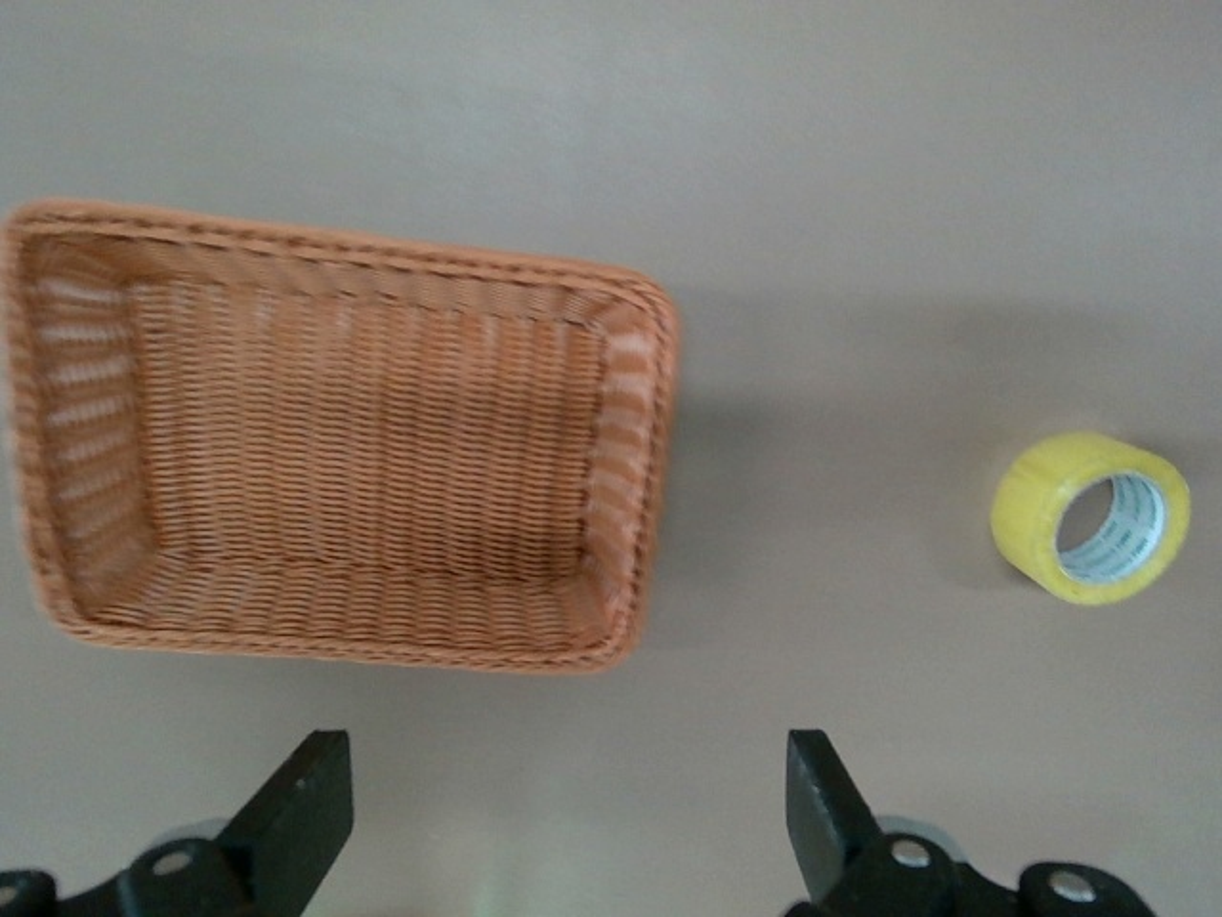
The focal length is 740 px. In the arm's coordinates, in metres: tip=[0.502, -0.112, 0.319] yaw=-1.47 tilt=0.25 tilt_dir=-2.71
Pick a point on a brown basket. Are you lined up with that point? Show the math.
Brown basket: at (302, 440)
Where the gripper would land: (557, 407)
Gap right in the picture: about -0.156 m
Gap up in the picture: about -0.014 m
Picture right, in the arm's axes = (cos(yaw), sin(yaw)) = (cos(-1.47), sin(-1.47)) = (0.101, -0.995)
Picture up, in the arm's axes = (-sin(yaw), cos(yaw)) = (0.995, 0.101)
Move = gap right * picture right + gap up * picture up = -0.156 * (0.101, -0.995) + (-0.014) * (0.995, 0.101) = (-0.030, 0.154) m
Goal = tip + move = (0.502, -0.112) + (-0.030, 0.154) = (0.472, 0.042) m
Distance to move = sqrt((-0.030)^2 + 0.154^2) = 0.157 m
Lined up (within 0.02 m)? 0.157 >= 0.02, so no
